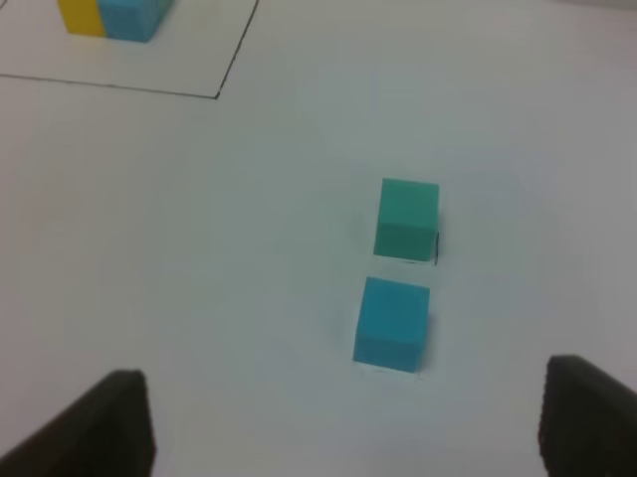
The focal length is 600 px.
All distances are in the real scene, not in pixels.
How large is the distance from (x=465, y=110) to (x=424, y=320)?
9.77 inches

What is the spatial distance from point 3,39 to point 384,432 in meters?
0.506

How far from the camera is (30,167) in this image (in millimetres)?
477

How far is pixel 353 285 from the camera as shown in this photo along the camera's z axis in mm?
417

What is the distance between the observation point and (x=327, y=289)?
414mm

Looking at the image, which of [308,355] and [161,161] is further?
[161,161]

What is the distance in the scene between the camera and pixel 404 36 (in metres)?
0.604

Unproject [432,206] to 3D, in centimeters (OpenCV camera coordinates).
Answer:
(7.7, -2.3, 41.6)

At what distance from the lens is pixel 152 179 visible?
18.62 inches

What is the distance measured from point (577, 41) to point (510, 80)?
103 mm

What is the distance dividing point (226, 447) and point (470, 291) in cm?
19.0

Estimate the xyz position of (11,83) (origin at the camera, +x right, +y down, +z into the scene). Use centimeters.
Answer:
(-27.2, -13.7, 53.9)

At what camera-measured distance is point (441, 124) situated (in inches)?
20.64

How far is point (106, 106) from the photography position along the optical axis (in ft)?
1.720

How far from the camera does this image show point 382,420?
359 millimetres

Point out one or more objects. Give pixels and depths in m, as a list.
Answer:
- blue cube [393, 322]: 0.359 m
- teal-green cube [407, 220]: 0.409 m

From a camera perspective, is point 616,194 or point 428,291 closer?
point 428,291

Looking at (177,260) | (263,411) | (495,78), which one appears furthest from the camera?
(495,78)
